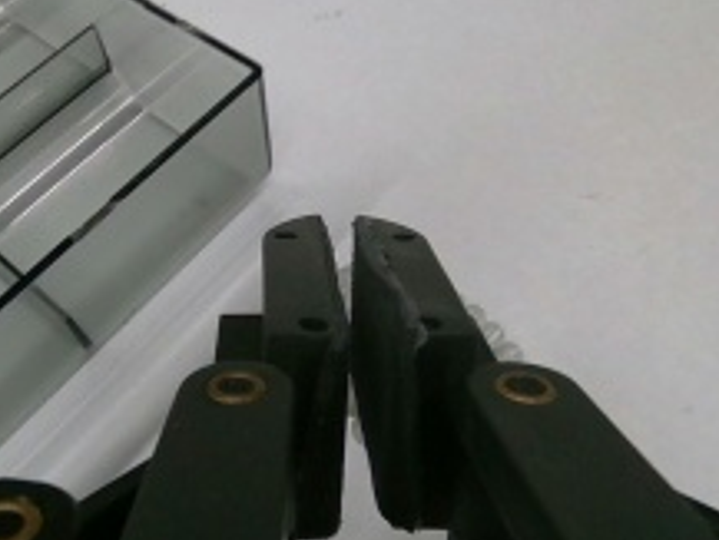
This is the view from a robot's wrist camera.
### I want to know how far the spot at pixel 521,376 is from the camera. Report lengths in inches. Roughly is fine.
3

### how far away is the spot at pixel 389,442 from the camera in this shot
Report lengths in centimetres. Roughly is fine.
9

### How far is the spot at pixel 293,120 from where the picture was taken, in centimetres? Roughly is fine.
20

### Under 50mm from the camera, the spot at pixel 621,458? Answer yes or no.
No.

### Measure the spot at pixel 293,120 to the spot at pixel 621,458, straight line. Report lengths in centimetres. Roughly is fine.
15

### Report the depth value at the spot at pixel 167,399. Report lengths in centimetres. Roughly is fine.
16

